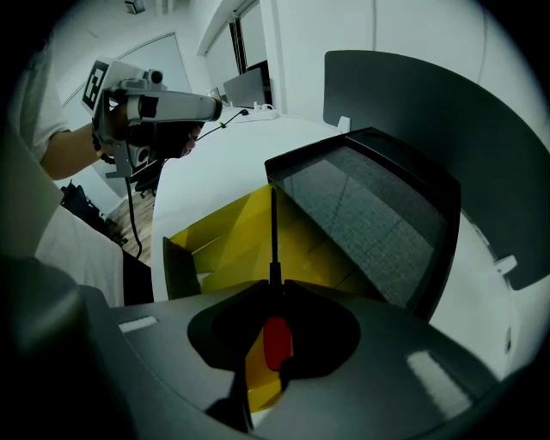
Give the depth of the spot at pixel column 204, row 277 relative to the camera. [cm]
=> 14.8 cm.
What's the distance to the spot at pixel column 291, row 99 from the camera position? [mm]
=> 539 mm.
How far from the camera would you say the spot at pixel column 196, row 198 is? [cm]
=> 24.6 cm.
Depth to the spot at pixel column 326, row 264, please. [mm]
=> 141 mm.
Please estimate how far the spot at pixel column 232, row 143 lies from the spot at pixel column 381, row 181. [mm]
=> 423 mm.
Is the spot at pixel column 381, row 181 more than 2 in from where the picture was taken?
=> Yes.
